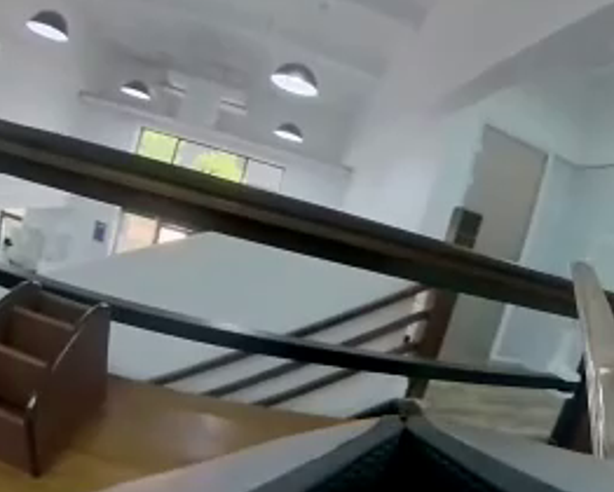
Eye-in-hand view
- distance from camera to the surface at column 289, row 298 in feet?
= 6.9
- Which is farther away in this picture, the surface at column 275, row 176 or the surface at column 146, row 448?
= surface at column 275, row 176
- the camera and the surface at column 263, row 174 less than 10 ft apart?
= No
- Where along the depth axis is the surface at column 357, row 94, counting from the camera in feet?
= 19.3
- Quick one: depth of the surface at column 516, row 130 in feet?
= 10.0
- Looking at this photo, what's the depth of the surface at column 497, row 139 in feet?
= 10.2
